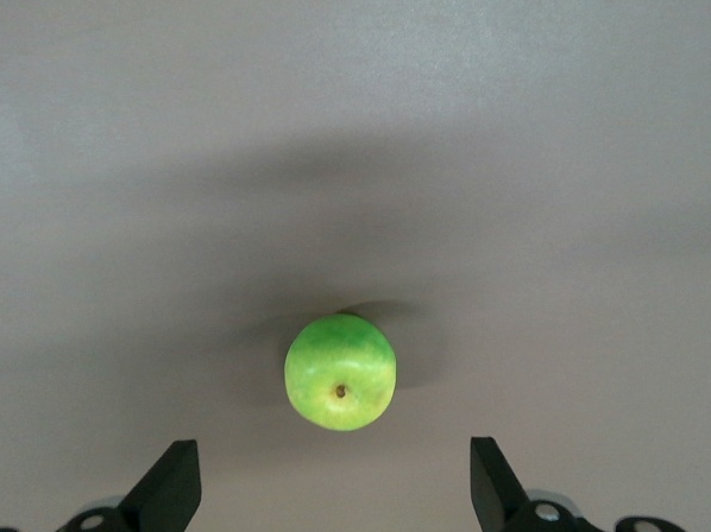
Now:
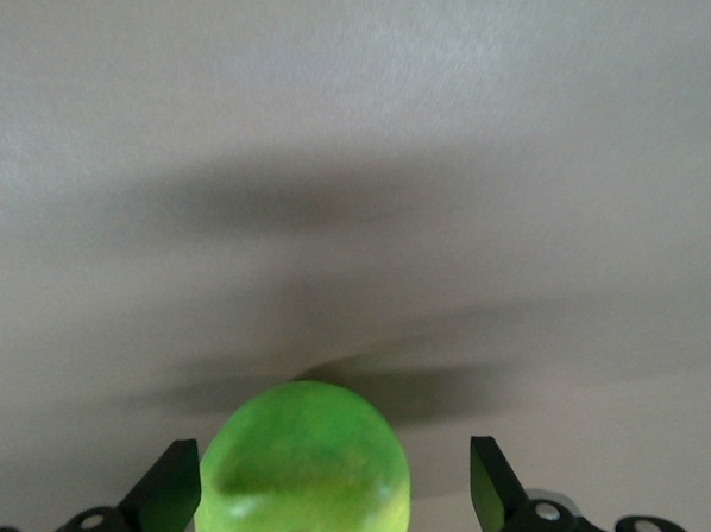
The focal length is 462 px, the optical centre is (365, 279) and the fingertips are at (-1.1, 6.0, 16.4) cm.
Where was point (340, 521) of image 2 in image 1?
[361, 376]
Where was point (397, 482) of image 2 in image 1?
[389, 362]
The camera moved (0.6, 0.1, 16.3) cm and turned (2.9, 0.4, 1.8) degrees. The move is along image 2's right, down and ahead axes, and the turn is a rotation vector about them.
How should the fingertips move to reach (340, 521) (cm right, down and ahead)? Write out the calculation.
Same point in image 1: (361, 376)
Lens distortion: small
With the camera's turn undone = (361, 376) rotated by (-2.9, -0.4, -1.8) degrees = (361, 401)
Disparity in y = 401 - 521 = -120 px
Pixels from centre = 401 - 279 = 122 px
Depth = (focal length * move down - pixels from centre * move ahead) / disparity = (462 * 0.1 - 122 * 16.3) / (-120) = (46.2 - 1988.6) / (-120) = -1942.4 / (-120) = 16.2 cm
Right of the camera = (x - centre x) * depth / focal length = (340 - 365) * 16.2 / 462 = -0.9 cm
Down from the camera = (y - centre y) * depth / focal length = (521 - 279) * 16.2 / 462 = 8.5 cm
From the fingertips = (right, down, depth) - fingertips = (-0.9, 8.5, 16.2) - (-1.1, 6.0, 16.4) = (0.2, 2.5, -0.2) cm
If I closed now, would that point be between the fingertips? no
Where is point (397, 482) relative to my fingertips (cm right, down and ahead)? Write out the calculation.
Same point in image 1: (389, 362)
Lens distortion: small
With the camera's turn undone = (389, 362) rotated by (-2.9, -0.4, -1.8) degrees = (389, 386)
Disparity in y = 386 - 482 = -96 px
Pixels from centre = 386 - 279 = 107 px
Depth = (focal length * move down - pixels from centre * move ahead) / disparity = (462 * 0.1 - 107 * 16.3) / (-96) = (46.2 - 1744.1) / (-96) = -1697.9 / (-96) = 17.7 cm
Right of the camera = (x - centre x) * depth / focal length = (397 - 365) * 17.7 / 462 = 1.2 cm
Down from the camera = (y - centre y) * depth / focal length = (482 - 279) * 17.7 / 462 = 7.8 cm
From the fingertips = (right, down, depth) - fingertips = (1.2, 7.8, 17.7) - (-1.1, 6.0, 16.4) = (2.3, 1.8, 1.3) cm
If I closed now, would that point be between the fingertips? no
